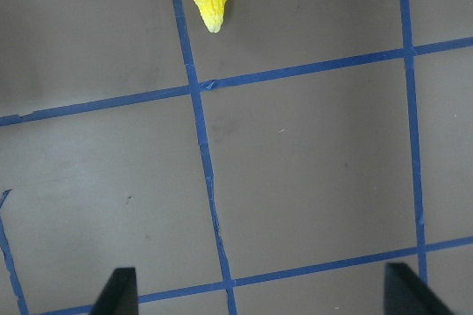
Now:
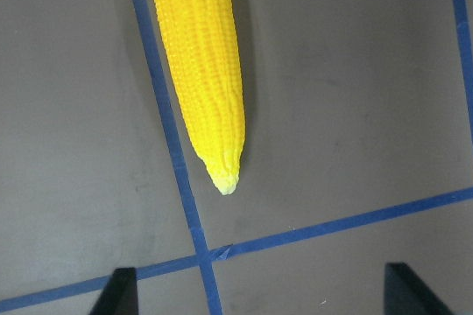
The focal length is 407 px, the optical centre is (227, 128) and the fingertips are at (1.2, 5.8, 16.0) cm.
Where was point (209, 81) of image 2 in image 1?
out of view
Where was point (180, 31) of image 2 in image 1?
out of view
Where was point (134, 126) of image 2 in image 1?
out of view
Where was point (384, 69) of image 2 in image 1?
out of view
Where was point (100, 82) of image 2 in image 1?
out of view
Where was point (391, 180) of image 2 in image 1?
[338, 38]
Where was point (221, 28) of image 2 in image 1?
out of view
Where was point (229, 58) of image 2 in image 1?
out of view
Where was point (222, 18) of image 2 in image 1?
out of view
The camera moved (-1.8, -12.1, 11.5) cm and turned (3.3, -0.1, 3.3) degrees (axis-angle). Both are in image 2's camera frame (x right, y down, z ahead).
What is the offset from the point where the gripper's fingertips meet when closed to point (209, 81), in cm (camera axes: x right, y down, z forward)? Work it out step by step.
Same point in image 1: out of view, so can't triangulate
Depth by eye ≈ 26.5 cm
Right of the camera = (x - centre x) · depth / focal length = (209 - 227) · 26.5 / 407 = -1.2 cm
Down from the camera = (y - centre y) · depth / focal length = (81 - 128) · 26.5 / 407 = -3.1 cm
From the fingertips = (right, down, depth) - fingertips = (-1.2, -3.1, 26.5) - (1.2, 5.8, 16.0) = (-2.4, -8.9, 10.5) cm
Between the fingers? no
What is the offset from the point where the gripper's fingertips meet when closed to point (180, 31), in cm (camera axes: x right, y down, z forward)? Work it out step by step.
Same point in image 1: out of view, so can't triangulate
Depth by eye ≈ 26.5 cm
Right of the camera = (x - centre x) · depth / focal length = (180 - 227) · 26.5 / 407 = -3.1 cm
Down from the camera = (y - centre y) · depth / focal length = (31 - 128) · 26.5 / 407 = -6.3 cm
From the fingertips = (right, down, depth) - fingertips = (-3.1, -6.3, 26.5) - (1.2, 5.8, 16.0) = (-4.3, -12.1, 10.5) cm
Between the fingers? no
